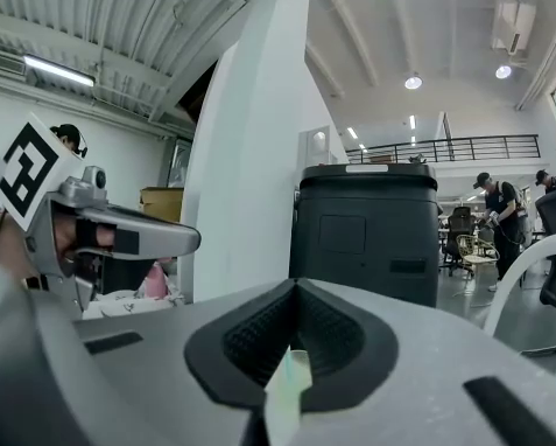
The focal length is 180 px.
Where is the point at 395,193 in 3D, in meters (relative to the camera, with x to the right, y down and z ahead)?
(0.384, -0.088, 0.495)

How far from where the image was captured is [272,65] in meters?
0.46

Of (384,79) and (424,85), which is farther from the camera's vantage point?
(384,79)

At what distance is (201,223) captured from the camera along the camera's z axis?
53.7 cm

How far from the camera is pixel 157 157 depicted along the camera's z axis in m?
3.10

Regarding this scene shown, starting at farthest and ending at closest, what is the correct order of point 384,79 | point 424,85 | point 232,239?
point 384,79 → point 424,85 → point 232,239

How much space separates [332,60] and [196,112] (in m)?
4.45

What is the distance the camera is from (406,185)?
18.93 inches

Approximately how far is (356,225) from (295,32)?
899 millimetres

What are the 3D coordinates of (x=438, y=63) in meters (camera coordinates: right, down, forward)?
(4.570, -4.381, 2.511)

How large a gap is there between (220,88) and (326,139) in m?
1.22

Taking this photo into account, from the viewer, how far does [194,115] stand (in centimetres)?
244.8

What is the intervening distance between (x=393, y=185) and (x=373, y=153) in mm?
5970

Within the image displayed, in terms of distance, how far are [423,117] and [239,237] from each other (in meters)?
6.61

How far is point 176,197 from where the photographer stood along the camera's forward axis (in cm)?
142.5

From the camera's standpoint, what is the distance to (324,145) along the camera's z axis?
1785 millimetres

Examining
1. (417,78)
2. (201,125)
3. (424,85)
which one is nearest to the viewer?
(201,125)

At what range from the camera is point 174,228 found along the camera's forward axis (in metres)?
0.14

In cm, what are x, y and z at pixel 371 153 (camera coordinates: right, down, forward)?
(323.9, -235.2, 527.0)

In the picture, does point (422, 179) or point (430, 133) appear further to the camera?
point (430, 133)

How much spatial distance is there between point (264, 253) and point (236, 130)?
36.7cm

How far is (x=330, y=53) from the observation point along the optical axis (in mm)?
3478

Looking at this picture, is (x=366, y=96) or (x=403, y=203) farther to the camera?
(x=366, y=96)
